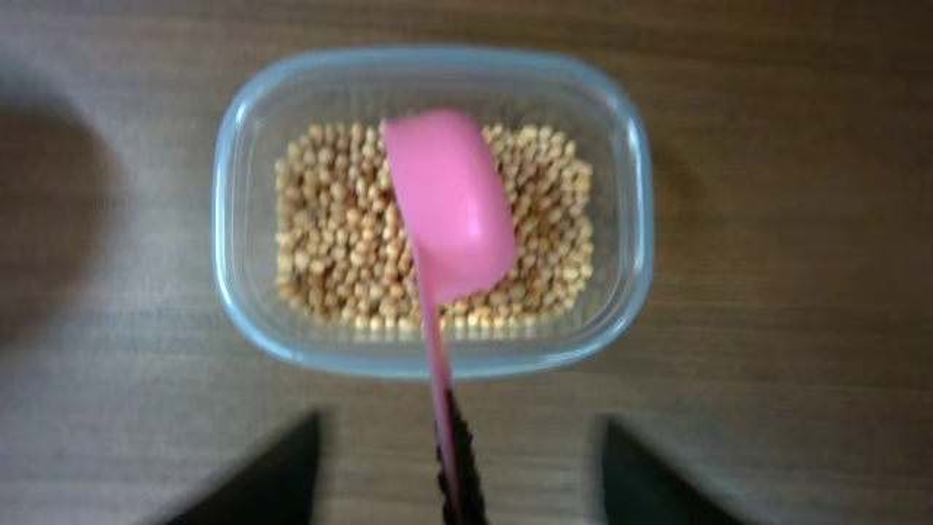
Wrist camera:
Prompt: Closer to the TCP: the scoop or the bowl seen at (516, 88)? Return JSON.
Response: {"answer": "scoop"}

